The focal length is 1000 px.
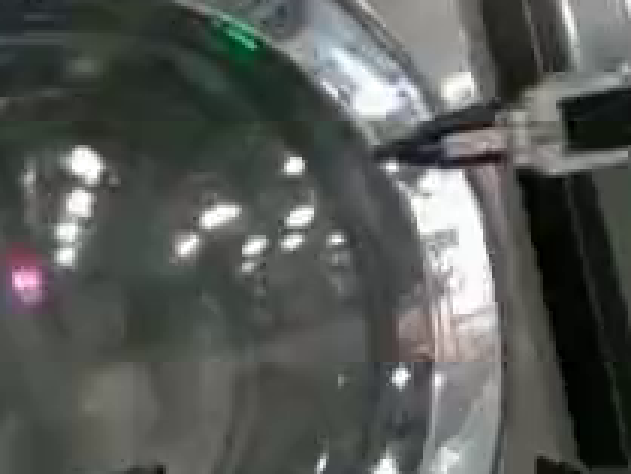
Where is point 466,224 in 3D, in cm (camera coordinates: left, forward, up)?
(-10.5, 69.3, 0.8)

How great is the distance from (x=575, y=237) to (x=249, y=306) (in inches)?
11.26

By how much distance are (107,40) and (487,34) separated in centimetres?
33.5

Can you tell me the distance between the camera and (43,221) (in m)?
0.614

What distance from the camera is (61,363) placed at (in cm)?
61.3

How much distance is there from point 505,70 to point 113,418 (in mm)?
422

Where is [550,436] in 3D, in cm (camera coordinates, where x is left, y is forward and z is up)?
(-17.1, 72.1, -14.4)

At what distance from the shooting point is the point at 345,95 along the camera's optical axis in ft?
2.213

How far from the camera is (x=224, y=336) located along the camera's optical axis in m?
0.659

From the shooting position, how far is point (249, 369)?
2.169ft

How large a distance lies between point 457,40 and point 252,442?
0.337m

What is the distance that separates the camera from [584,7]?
77.2 centimetres

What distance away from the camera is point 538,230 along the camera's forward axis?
807 mm

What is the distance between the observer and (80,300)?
2.037ft

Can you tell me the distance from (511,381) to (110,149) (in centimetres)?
31.9

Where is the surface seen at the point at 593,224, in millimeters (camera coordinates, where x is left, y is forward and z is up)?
(-217, 779, 9)

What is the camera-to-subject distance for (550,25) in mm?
781

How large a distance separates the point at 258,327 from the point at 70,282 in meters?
0.127
